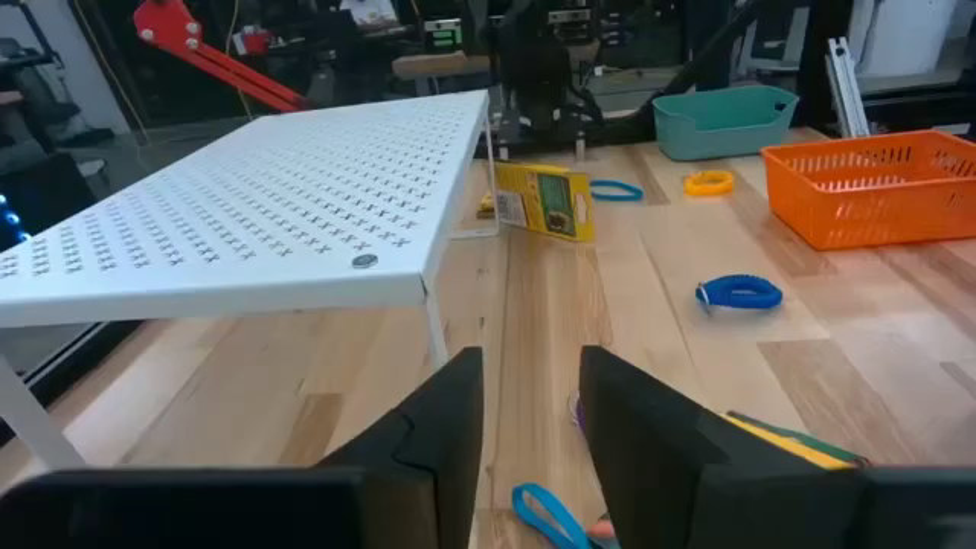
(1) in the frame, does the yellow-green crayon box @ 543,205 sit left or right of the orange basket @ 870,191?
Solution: left
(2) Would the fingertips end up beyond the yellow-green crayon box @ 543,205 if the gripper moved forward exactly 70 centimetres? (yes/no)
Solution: yes
